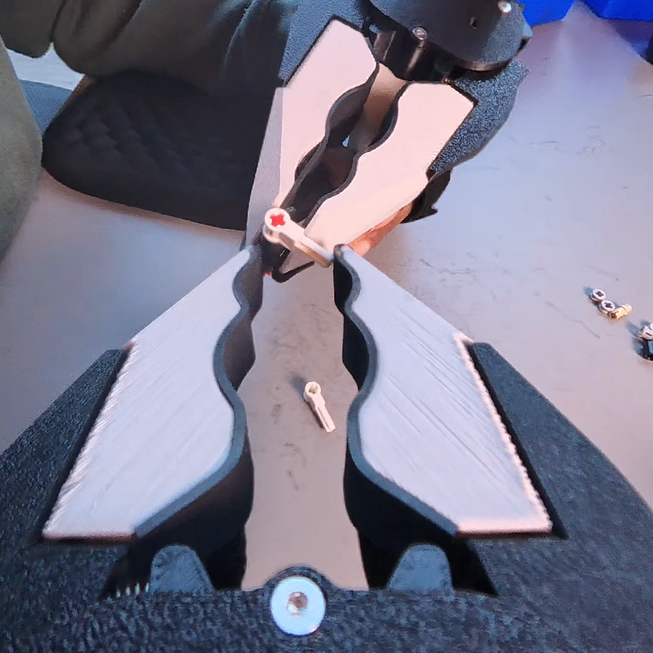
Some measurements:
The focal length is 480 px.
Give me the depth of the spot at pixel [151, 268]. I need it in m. 0.262 m, roughly.
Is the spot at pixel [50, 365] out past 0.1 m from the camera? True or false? True.
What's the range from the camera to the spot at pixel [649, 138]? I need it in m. 0.391 m.
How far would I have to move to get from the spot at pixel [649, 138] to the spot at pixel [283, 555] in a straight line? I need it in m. I'd say 0.419 m.
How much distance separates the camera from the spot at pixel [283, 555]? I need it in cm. Roughly 19.3 cm.
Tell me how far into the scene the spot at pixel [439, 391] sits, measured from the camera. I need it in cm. Estimated at 8.7 cm.
